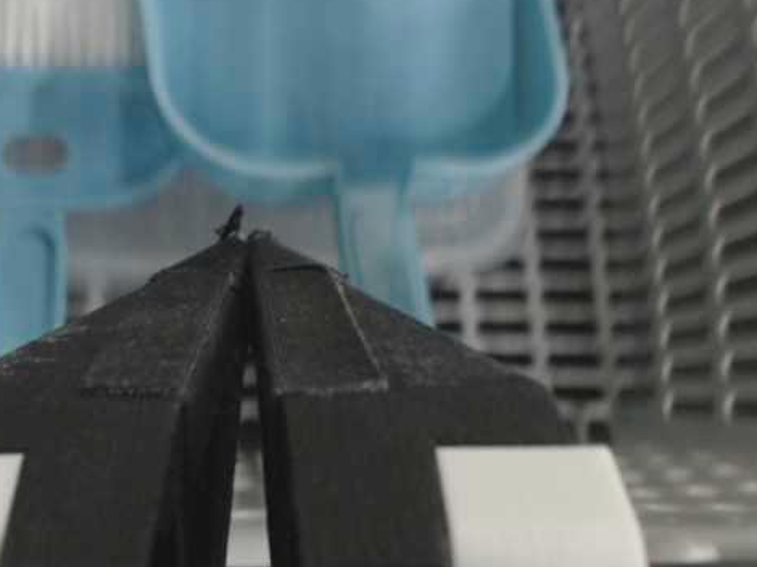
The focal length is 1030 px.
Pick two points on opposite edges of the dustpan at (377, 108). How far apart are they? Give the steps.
True size ~ 13.7 cm
Edge pixels: (162, 110), (563, 108)
Size in the image = sqrt((563 - 162)**2 + (110 - 108)**2) = 401 px
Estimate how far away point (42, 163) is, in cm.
37.1
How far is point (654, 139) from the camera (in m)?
0.44
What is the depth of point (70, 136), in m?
0.38
